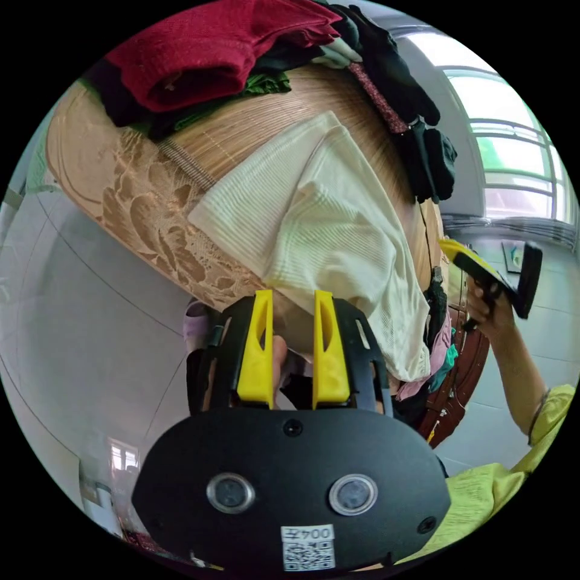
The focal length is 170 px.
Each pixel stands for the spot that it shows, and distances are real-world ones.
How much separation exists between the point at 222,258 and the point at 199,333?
532mm

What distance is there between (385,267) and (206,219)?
0.245 metres

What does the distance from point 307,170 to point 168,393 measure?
962 mm

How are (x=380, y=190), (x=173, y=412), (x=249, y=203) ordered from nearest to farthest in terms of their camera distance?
(x=249, y=203), (x=380, y=190), (x=173, y=412)

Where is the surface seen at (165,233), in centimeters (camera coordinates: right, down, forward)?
(-14.8, -7.3, 15.7)

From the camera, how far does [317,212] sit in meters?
0.175

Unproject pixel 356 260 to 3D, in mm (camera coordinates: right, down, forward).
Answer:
(87, -50, 224)

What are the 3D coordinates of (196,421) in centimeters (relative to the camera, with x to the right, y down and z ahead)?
(-3.5, 4.5, 4.5)

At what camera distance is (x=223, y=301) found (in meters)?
0.228

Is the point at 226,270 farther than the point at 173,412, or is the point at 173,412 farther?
the point at 173,412

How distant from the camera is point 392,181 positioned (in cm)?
38.9

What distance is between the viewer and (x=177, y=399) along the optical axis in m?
0.625

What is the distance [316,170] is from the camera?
0.186 metres

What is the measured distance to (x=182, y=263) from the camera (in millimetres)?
188

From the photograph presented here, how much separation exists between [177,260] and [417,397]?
4.688 ft

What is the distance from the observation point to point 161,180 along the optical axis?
0.386 ft

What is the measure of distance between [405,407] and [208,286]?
140.3 centimetres

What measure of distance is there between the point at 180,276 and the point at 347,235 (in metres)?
0.238

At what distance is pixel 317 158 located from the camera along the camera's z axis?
0.608 ft

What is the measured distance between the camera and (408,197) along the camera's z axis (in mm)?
494

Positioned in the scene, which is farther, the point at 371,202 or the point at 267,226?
the point at 371,202

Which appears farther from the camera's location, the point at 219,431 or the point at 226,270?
the point at 226,270

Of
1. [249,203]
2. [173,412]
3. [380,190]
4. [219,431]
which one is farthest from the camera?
[173,412]
